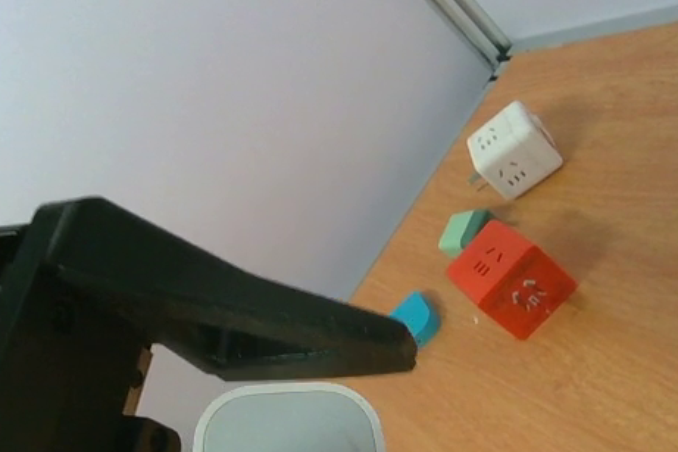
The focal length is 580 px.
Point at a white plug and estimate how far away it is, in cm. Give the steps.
Location: (512, 152)
Endpoints: (489, 122), (537, 183)
Apparent span = √((537 - 489)² + (183 - 122)²) = 78 px
True span ≈ 7.0 cm
Depth = focal length × true span / apparent span = 580 × 7.0 / 78 = 52.1 cm
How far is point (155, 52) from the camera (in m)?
0.60
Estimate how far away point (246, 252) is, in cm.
70.3
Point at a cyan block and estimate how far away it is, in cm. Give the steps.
Location: (464, 226)
Endpoints: (442, 249), (479, 209)
Apparent span = √((479 - 442)² + (249 - 209)²) = 54 px
True span ≈ 4.9 cm
Depth = focal length × true span / apparent span = 580 × 4.9 / 54 = 52.6 cm
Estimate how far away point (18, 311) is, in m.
0.12
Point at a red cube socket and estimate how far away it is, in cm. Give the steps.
Location: (503, 270)
Endpoints: (470, 242), (549, 314)
Apparent span = √((549 - 470)² + (314 - 242)²) = 107 px
True span ≈ 8.1 cm
Depth = focal length × true span / apparent span = 580 × 8.1 / 107 = 43.9 cm
